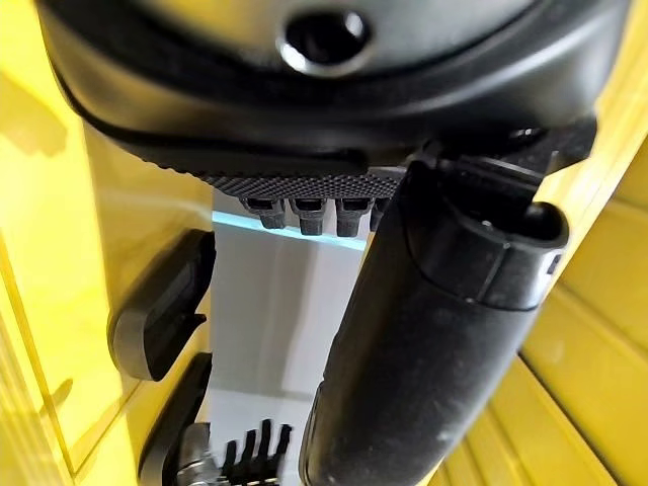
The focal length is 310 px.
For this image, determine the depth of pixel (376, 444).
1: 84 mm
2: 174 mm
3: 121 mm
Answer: 1: 84 mm
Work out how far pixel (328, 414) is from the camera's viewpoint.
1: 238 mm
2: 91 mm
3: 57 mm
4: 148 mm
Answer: 2: 91 mm
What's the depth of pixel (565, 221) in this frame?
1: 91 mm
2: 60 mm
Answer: 2: 60 mm
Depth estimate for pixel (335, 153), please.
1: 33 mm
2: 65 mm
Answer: 2: 65 mm
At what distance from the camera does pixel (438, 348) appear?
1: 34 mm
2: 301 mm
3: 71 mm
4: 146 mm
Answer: 3: 71 mm
